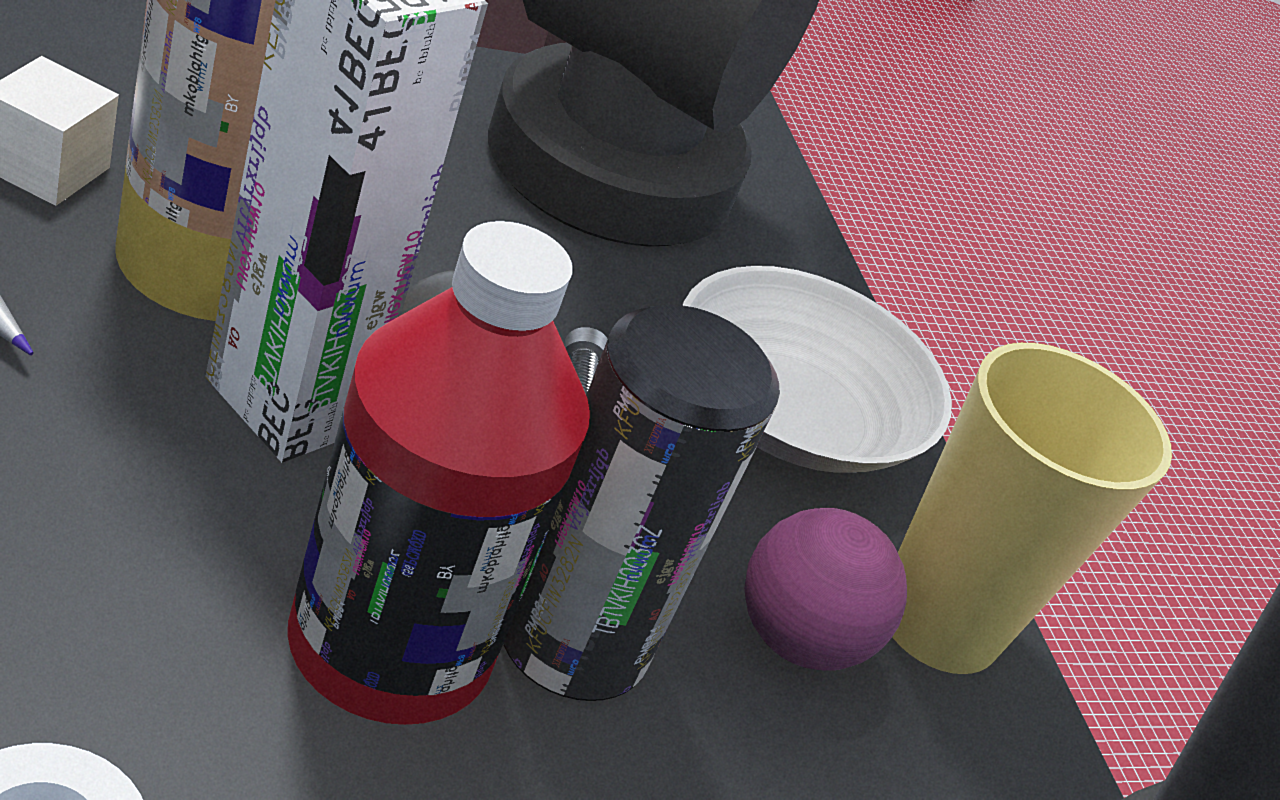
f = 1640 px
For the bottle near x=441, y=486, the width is 6.6 centimetres.
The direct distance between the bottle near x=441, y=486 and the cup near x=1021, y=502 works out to 20.5 centimetres.
